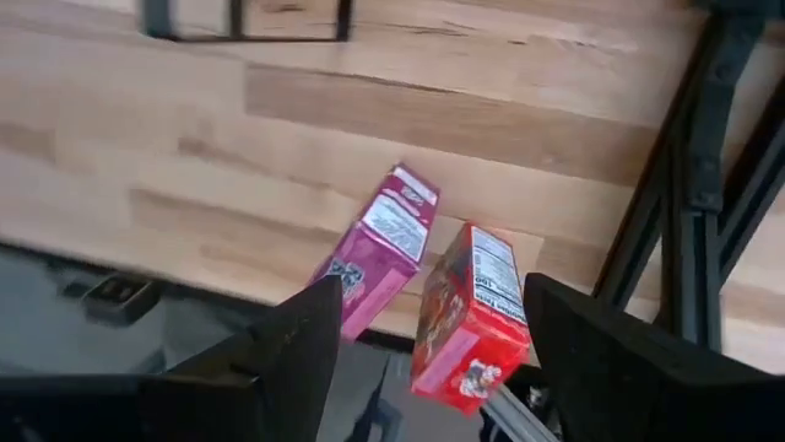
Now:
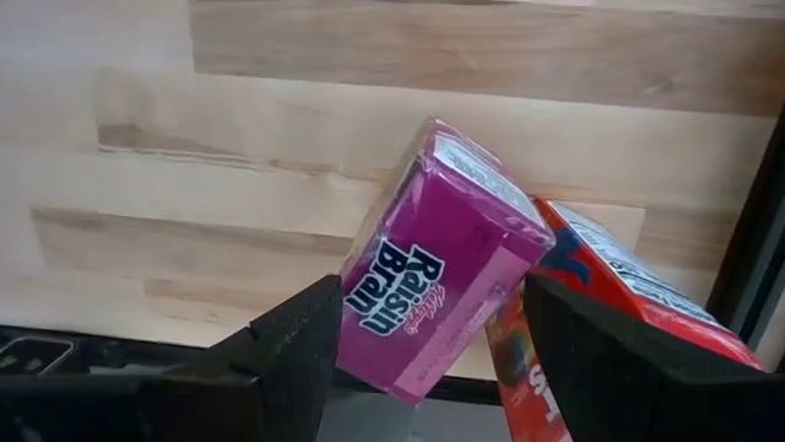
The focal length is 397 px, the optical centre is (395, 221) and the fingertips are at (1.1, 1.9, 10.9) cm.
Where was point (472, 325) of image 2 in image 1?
[377, 306]
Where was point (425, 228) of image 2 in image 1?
[355, 255]
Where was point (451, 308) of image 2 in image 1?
[366, 296]
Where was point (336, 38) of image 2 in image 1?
[337, 102]
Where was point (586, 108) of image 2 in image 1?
[505, 167]
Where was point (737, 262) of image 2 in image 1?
[602, 283]
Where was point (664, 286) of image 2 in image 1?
[502, 295]
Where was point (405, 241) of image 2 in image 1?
[345, 259]
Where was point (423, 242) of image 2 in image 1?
[354, 261]
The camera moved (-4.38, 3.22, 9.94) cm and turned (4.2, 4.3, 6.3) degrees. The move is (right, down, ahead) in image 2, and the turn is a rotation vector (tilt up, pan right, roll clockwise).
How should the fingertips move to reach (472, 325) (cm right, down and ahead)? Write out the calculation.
In image 1: (377, 306)
Lens distortion: small
With the camera's turn undone = (377, 306) rotated by (-4.2, -4.3, -6.3) degrees = (358, 341)
Shift in x = 358 - 472 = -114 px
Pixels from centre = 358 - 395 = -37 px
Depth = (focal length * move right - pixels from centre * move ahead) / shift = (397 * (-4.38) - (-37) * 9.94) / (-114) = (-1738.86 - (-367.78)) / (-114) = -1371.08 / (-114) = 12.0 cm
Right of the camera = (x - centre x) * depth / focal length = (472 - 395) * 12.0 / 397 = 2.3 cm
Down from the camera = (y - centre y) * depth / focal length = (325 - 221) * 12.0 / 397 = 3.1 cm
From the fingertips = (right, down, depth) - fingertips = (2.3, 3.1, 12.0) - (1.1, 1.9, 10.9) = (1.2, 1.2, 1.1) cm
Between the fingers? maybe
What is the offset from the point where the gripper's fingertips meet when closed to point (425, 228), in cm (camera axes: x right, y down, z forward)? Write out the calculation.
In image 1: (355, 255)
Lens distortion: small
With the camera's turn undone = (355, 255) rotated by (-4.2, -4.3, -6.3) degrees = (330, 291)
Shift in x = 330 - 425 = -95 px
Pixels from centre = 330 - 395 = -65 px
Depth = (focal length * move right - pixels from centre * move ahead) / shift = (397 * (-4.38) - (-65) * 9.94) / (-95) = (-1738.86 - (-646.1)) / (-95) = -1092.76 / (-95) = 11.5 cm
Right of the camera = (x - centre x) * depth / focal length = (425 - 395) * 11.5 / 397 = 0.9 cm
Down from the camera = (y - centre y) * depth / focal length = (228 - 221) * 11.5 / 397 = 0.2 cm
From the fingertips = (right, down, depth) - fingertips = (0.9, 0.2, 11.5) - (1.1, 1.9, 10.9) = (-0.2, -1.7, 0.6) cm
Between the fingers? maybe
